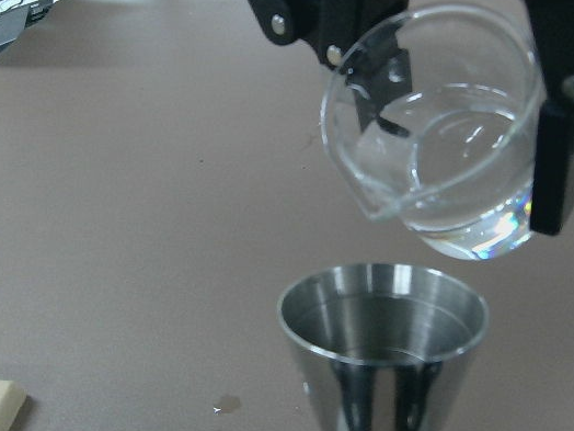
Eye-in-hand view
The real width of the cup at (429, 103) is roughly 5.3 cm.
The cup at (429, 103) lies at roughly 13.6 cm from the camera.
